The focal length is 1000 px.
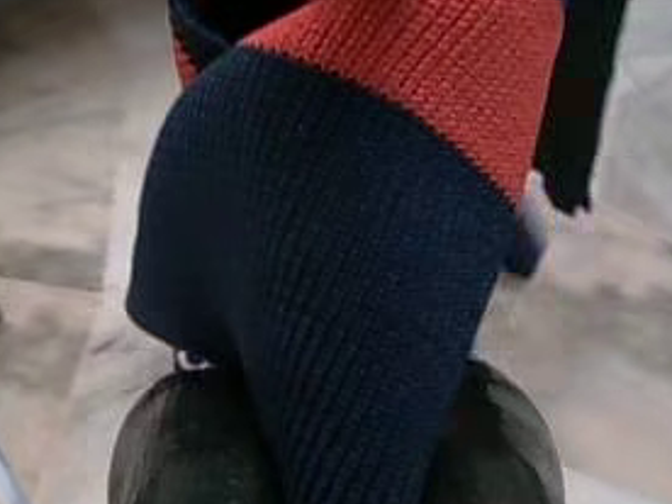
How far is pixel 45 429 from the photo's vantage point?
1007 mm

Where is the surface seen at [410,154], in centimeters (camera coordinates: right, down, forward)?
(0.5, -0.6, 6.7)

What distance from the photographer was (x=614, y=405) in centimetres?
95.3

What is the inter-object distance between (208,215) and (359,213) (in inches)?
0.55

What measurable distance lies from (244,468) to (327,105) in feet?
0.082

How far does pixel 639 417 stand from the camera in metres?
0.942

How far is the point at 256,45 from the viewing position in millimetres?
69

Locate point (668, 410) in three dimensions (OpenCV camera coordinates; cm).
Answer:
(31.3, 15.1, 94.3)

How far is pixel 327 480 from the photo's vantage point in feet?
0.207

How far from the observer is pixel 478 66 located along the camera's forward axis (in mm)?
69

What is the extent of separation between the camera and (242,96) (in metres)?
0.070

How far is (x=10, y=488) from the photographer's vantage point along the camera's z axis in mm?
790

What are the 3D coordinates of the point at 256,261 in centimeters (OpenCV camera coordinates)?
(-0.6, 0.1, 6.9)

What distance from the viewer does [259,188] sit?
6.9cm

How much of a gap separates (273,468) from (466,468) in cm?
1.3
